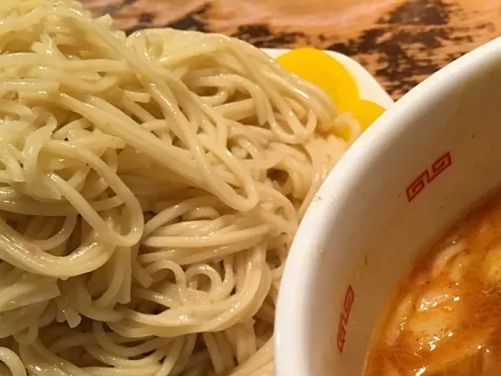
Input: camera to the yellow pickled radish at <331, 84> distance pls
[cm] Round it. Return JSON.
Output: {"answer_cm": 34}
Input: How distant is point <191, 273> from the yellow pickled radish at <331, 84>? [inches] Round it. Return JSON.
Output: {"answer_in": 3}
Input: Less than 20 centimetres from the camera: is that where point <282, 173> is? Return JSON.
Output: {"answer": false}
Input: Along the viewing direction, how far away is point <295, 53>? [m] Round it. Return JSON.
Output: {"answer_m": 0.35}
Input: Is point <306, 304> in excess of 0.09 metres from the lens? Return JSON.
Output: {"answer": true}
